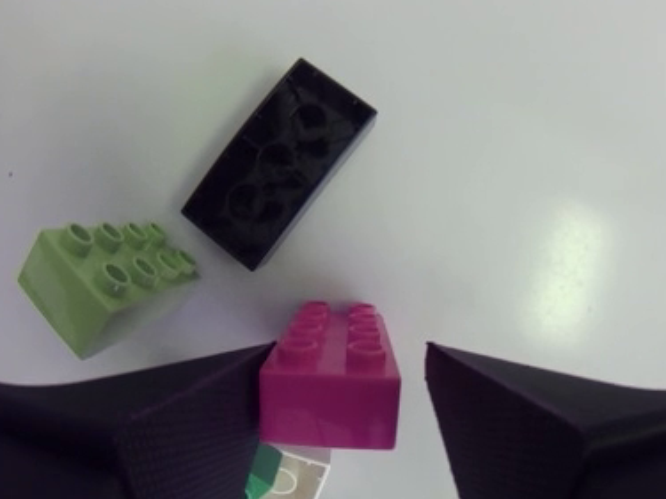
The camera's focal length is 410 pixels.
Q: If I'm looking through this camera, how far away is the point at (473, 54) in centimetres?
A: 13.8
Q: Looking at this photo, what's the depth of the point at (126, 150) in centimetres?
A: 14.7
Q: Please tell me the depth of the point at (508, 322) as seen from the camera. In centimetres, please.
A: 14.3
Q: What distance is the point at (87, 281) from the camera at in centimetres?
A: 8.7
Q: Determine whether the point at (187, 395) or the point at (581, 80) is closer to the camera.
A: point at (187, 395)
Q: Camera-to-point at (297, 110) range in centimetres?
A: 12.1
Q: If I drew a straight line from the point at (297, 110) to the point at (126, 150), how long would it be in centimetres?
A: 7.8
